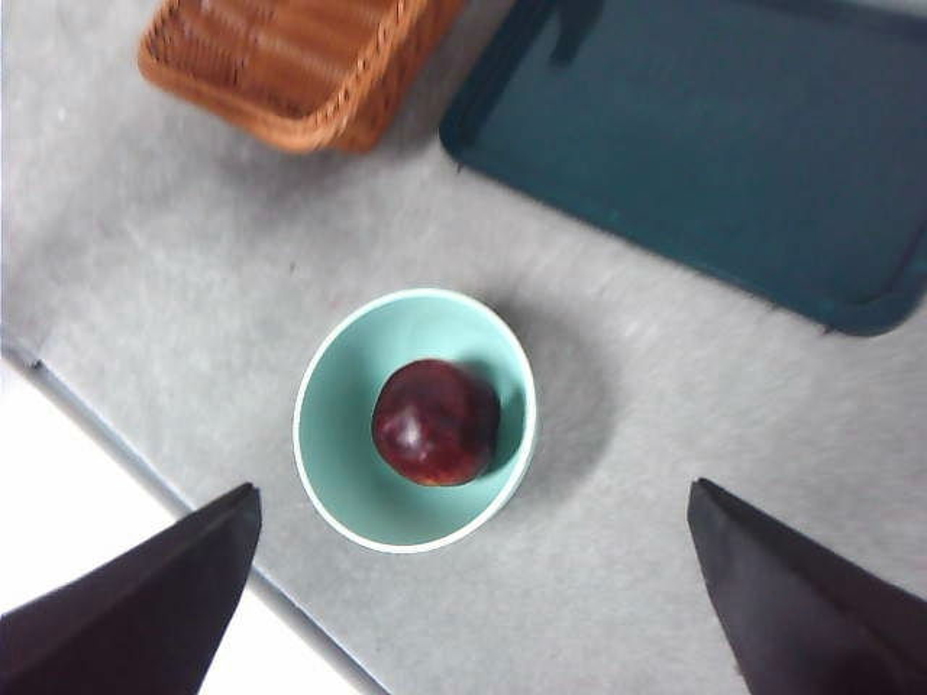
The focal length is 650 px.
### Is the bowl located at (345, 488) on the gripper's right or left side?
left

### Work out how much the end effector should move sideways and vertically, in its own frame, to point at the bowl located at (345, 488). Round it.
6 cm to the left / 11 cm down

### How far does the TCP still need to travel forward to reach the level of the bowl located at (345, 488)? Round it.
17 cm

